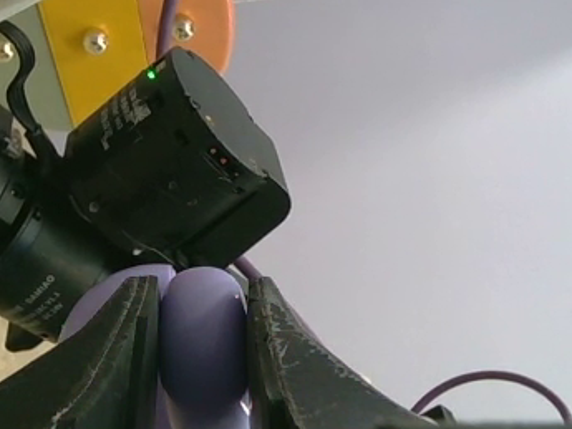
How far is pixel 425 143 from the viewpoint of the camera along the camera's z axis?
983 millimetres

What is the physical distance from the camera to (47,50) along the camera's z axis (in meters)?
0.528

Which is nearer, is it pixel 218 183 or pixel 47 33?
pixel 218 183

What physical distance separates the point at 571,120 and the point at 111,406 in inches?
41.43

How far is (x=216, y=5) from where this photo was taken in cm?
53.0

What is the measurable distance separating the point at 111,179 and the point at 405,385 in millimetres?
800

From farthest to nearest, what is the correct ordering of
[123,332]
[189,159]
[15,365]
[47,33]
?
[15,365] → [47,33] → [189,159] → [123,332]

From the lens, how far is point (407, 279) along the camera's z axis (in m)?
0.951

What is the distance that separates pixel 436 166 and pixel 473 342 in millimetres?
259

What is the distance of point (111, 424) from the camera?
0.283ft

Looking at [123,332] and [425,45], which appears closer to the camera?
[123,332]

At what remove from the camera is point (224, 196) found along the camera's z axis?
21.3 centimetres

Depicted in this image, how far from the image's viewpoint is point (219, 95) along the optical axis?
0.223 m

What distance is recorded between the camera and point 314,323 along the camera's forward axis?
926 millimetres

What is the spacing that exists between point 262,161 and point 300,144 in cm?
74.7

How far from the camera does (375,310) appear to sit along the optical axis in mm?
940

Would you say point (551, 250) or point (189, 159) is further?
point (551, 250)

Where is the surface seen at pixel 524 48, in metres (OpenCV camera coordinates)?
(0.372, -0.260, 1.024)

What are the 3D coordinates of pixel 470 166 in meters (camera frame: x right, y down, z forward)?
(0.274, -0.073, 0.987)

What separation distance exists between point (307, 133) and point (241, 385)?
0.842m

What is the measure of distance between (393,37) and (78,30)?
602 mm

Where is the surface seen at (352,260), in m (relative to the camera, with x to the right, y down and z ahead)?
(0.094, 0.066, 0.945)

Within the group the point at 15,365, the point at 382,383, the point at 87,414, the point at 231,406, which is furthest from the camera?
the point at 382,383
